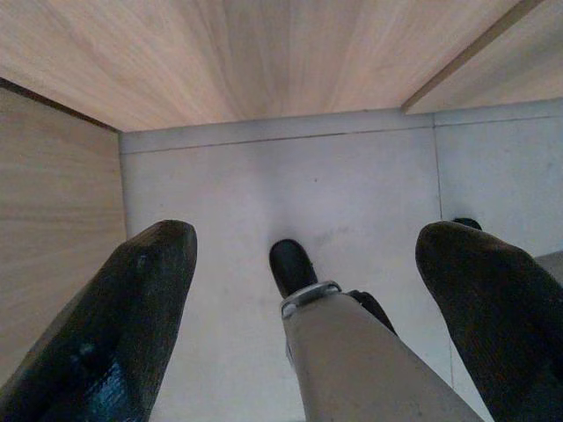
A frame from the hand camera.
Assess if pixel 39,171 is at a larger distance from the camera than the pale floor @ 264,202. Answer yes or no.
no
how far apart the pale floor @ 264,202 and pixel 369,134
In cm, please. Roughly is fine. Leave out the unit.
22
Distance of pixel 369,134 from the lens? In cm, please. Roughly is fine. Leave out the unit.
63
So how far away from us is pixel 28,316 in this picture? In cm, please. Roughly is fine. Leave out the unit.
39
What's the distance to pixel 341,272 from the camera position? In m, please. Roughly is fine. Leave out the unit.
0.65
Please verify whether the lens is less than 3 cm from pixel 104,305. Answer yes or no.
no
